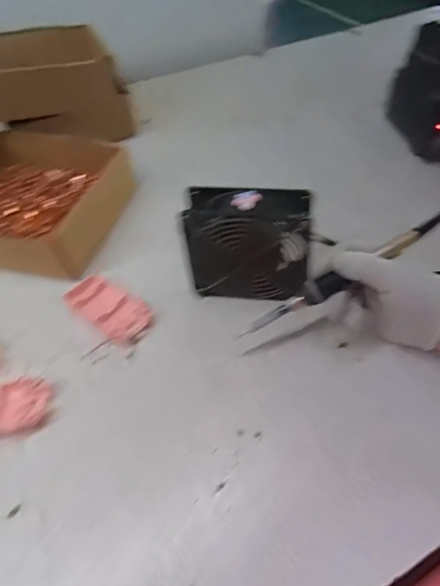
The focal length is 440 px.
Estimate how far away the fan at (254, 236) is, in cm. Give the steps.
Edge pixels: (183, 235), (312, 235)
Actual span ≈ 12.7 cm
Span in the image = 312 - 183 = 129 px
Distance from the camera = focal length × actual span / span in the image = 440 × 12.7 / 129 = 43.3 cm
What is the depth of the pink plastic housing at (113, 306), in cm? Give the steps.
Edge pixels: (80, 281), (142, 335)
Actual span ≈ 8.6 cm
Span in the image = √((142 - 80)² + (335 - 281)²) = 82 px
Distance from the camera = focal length × actual span / span in the image = 440 × 8.6 / 82 = 46.1 cm
